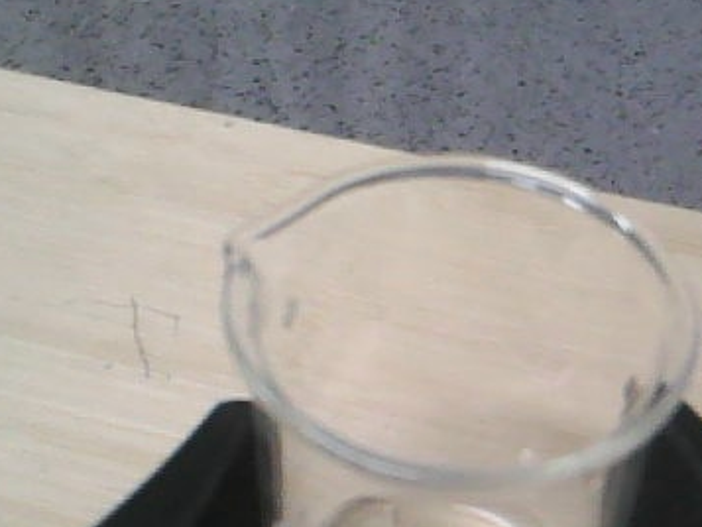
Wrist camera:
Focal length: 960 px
The gripper tips — how far from the pale wooden board near (22,229)? Answer in millimeters. -> 116
